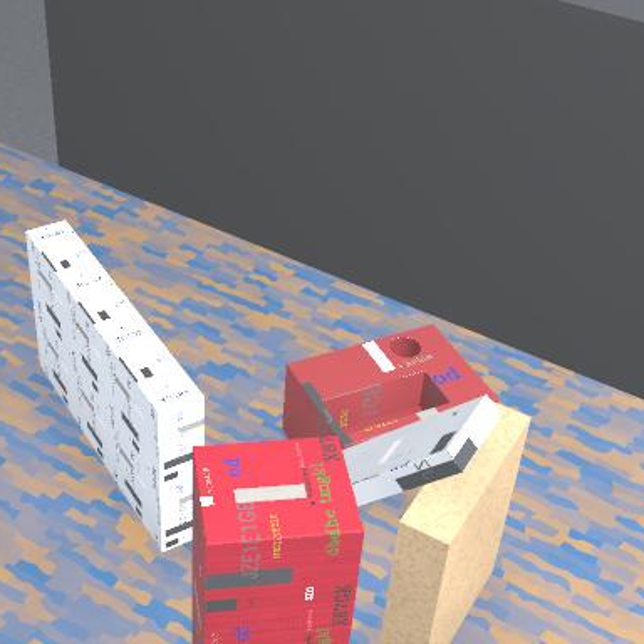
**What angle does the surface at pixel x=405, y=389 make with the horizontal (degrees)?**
90

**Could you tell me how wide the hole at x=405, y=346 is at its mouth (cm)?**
2.6

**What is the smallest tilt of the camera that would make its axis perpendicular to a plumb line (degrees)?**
39

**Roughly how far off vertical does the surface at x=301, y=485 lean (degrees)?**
90

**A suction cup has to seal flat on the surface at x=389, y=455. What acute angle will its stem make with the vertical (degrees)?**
48

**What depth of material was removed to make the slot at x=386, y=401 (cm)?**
3.9

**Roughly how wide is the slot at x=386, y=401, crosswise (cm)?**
4.1

